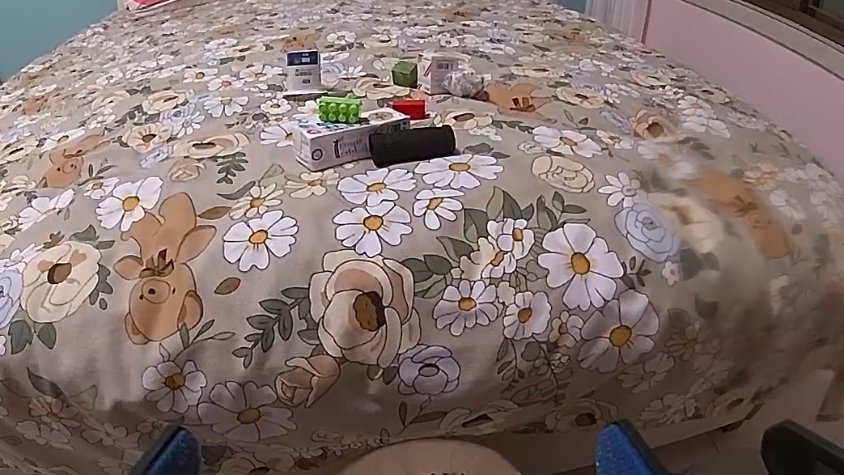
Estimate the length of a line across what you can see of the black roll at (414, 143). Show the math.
Real size ≈ 8.9 cm
Edges: (369, 150), (455, 137)
Size in pixels = √((455 − 369)² + (150 − 137)²) = 87 px
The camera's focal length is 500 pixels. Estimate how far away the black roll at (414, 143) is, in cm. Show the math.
Distance from the camera = focal length × real size / size in pixels = 500 × 8.9 / 87 = 51.1 cm
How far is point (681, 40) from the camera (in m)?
1.61
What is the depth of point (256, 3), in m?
1.42
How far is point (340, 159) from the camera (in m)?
0.49
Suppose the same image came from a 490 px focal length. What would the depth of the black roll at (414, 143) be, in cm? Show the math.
Distance from the camera = focal length × real size / size in pixels = 490 × 8.9 / 87 = 50.1 cm
